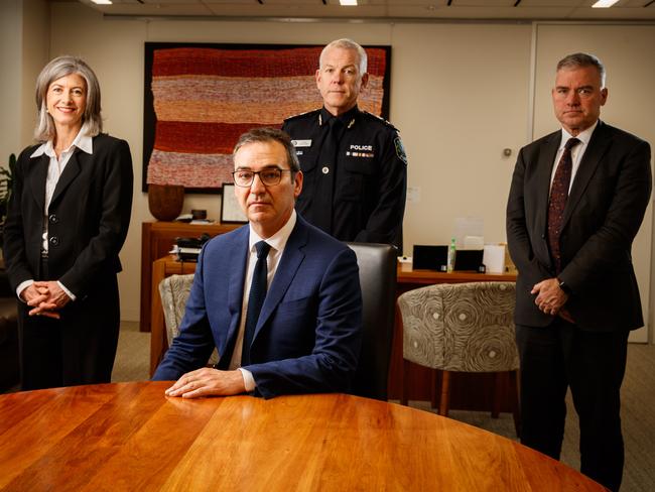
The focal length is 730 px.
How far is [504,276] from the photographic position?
3.84 m

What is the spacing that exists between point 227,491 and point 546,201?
6.29 feet

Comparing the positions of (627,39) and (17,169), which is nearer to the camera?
(17,169)

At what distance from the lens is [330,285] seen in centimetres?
181

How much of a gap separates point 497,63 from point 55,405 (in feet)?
17.9

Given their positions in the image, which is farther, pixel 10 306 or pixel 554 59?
pixel 554 59

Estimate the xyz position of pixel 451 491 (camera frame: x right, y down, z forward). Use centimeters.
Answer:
(19, 38, 111)

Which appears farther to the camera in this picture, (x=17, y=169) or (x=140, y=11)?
(x=140, y=11)

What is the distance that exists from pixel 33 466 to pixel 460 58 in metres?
5.62

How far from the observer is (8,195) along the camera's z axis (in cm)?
533

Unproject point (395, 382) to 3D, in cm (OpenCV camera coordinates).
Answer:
(38, 76, 404)

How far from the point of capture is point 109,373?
2.71m

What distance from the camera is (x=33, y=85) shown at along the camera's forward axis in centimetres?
614

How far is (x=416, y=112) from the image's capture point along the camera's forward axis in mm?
6250

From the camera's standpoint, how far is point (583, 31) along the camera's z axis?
6109 millimetres

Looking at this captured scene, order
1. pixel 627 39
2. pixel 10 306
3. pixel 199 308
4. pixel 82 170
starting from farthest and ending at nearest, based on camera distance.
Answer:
pixel 627 39 > pixel 10 306 > pixel 82 170 > pixel 199 308

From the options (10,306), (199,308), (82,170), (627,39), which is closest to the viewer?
(199,308)

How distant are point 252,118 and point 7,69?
2.01 meters

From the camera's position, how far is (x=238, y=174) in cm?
189

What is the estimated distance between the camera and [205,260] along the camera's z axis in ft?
6.43

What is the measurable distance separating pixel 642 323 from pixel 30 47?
5340mm

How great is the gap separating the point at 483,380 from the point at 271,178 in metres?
2.49

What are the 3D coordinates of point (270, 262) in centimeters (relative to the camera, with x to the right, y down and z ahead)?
(-15, 4, 192)
